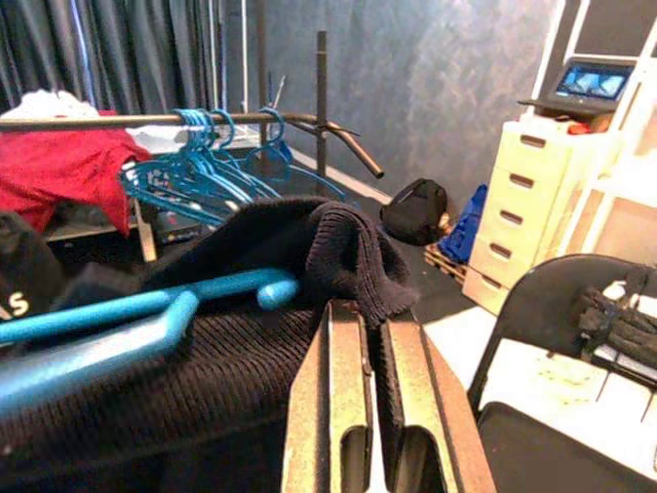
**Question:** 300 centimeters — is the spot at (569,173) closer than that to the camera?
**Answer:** Yes.

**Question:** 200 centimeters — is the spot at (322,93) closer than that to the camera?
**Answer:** Yes.

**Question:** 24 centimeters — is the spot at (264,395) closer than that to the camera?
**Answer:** Yes.

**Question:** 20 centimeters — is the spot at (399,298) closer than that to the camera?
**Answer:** Yes.

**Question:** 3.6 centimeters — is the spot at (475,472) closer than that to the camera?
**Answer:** No.

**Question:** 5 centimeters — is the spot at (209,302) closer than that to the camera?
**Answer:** No.

